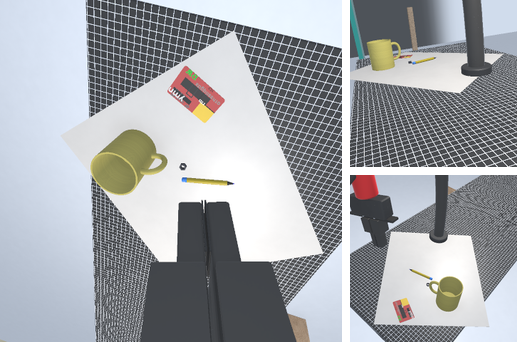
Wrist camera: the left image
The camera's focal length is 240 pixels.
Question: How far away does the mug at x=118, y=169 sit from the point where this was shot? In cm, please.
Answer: 48.1 cm.

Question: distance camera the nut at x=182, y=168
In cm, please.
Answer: 48.0 cm.

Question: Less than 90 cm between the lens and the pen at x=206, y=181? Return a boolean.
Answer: True

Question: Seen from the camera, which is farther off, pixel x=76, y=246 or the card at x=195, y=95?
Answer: Pixel x=76, y=246.

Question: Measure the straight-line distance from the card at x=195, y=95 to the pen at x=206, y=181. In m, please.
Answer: 0.168 m.

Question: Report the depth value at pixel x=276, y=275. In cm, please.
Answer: 57.2 cm.

